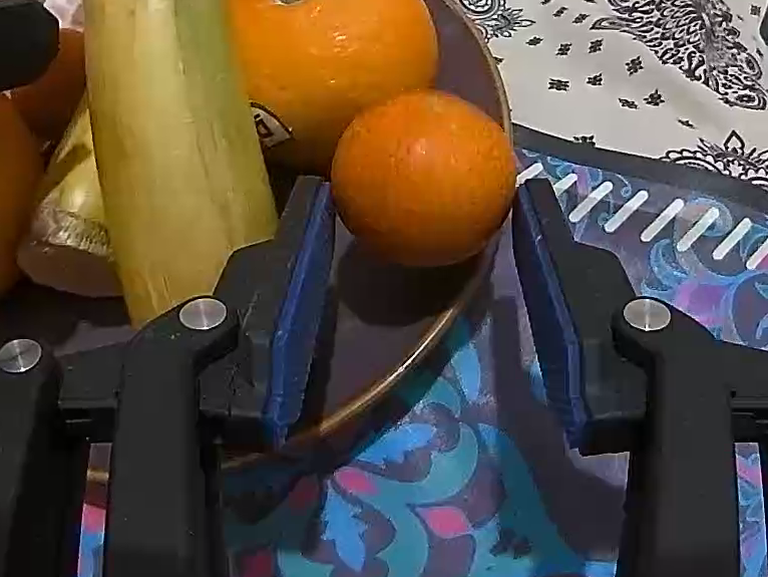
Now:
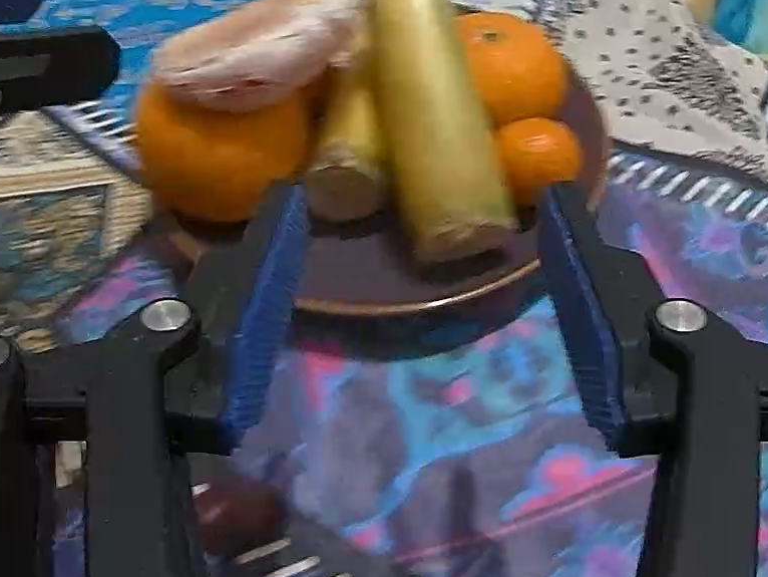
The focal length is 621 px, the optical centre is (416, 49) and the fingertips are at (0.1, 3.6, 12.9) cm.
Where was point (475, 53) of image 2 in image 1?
[260, 26]
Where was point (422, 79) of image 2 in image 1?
[138, 96]
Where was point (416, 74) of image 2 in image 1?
[131, 87]
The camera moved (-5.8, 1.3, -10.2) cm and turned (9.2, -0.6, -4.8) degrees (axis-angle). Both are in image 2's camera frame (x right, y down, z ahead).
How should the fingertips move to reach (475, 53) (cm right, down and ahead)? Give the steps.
Match in image 1: (260, 26)
Lens distortion: small
Without the rotation = (260, 26) rotated by (-9.2, 0.6, 4.8) degrees = (264, 113)
Shift in x = 264 − 475 = -211 px
Pixels from centre = 264 − 416 = -152 px
Depth = (focal length × move right − pixels from centre × move ahead) ÷ shift = (621 × (-5.8) − (-152) × (-10.2)) ÷ (-211) = (-3601.8 − 1550.4) ÷ (-211) = -5152.2 ÷ (-211) = 24.4 cm
Right of the camera = (x − centre x) × depth ÷ focal length = (475 − 416) × 24.4 ÷ 621 = 2.3 cm
Down from the camera = (y − centre y) × depth ÷ focal length = (53 − 49) × 24.4 ÷ 621 = 0.2 cm
From the fingertips = (right, down, depth) − fingertips = (2.3, 0.2, 24.4) − (0.1, 3.6, 12.9) = (2.2, -3.4, 11.5) cm
Would the fingertips close on that exact spot? no
